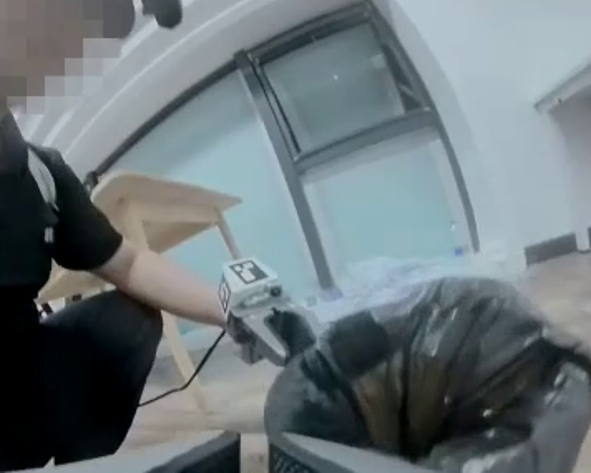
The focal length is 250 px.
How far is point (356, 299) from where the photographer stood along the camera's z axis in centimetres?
126.8

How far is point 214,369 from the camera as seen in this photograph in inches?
39.39

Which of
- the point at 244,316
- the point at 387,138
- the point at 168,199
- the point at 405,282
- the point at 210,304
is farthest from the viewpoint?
the point at 387,138

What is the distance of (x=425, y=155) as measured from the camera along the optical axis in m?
1.501

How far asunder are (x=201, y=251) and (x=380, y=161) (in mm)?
1387

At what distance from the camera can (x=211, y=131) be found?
1799mm

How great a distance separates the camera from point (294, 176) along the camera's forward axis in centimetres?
161.7

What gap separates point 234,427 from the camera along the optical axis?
51.7cm

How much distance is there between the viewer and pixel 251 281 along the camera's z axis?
374 millimetres

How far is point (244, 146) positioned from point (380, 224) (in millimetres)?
1027

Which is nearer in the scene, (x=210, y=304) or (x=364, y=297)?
(x=210, y=304)

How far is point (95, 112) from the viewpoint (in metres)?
1.585

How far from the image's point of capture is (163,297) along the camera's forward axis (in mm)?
417

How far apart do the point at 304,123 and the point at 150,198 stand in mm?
1276

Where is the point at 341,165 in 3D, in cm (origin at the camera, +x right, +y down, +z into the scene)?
(28.2, -44.3, 160.1)

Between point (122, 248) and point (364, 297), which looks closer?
point (122, 248)

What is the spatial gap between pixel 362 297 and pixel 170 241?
1.047 metres

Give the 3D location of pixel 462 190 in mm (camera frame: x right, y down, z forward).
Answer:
(978, -313, 1425)

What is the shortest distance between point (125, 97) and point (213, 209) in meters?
1.290

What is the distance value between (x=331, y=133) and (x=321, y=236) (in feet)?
2.284

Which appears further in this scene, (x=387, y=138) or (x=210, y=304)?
(x=387, y=138)

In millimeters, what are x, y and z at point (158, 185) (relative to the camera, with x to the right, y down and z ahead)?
(-430, -185, 752)

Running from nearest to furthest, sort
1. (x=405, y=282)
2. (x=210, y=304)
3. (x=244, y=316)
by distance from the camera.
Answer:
1. (x=244, y=316)
2. (x=210, y=304)
3. (x=405, y=282)
